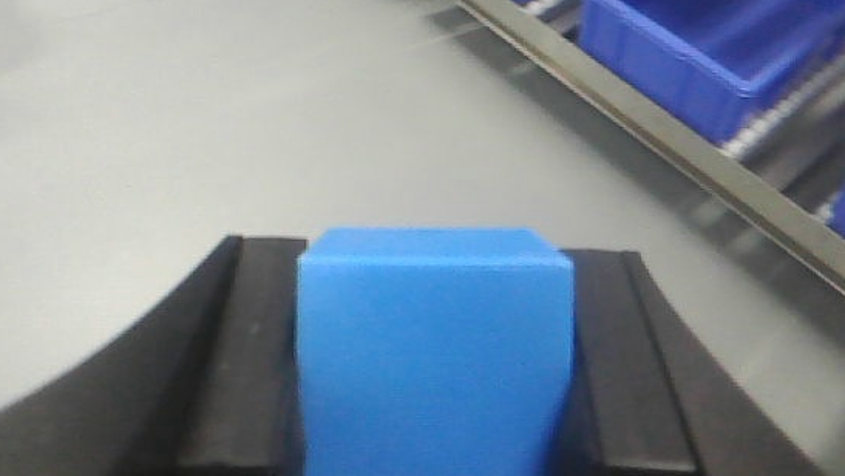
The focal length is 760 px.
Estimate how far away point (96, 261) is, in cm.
125.5
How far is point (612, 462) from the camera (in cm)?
8.0
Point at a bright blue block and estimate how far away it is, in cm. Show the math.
Location: (434, 377)
Endpoints: (298, 381), (568, 383)
Size in the image = √((568 - 298)² + (383 - 381)²) = 270 px
Real size ≈ 3.5 cm
Depth = focal length · real size / size in the image = 760 · 3.5 / 270 = 9.9 cm
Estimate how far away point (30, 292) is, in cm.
120.4
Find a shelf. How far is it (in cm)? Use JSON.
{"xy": [661, 129], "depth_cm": 129.6}
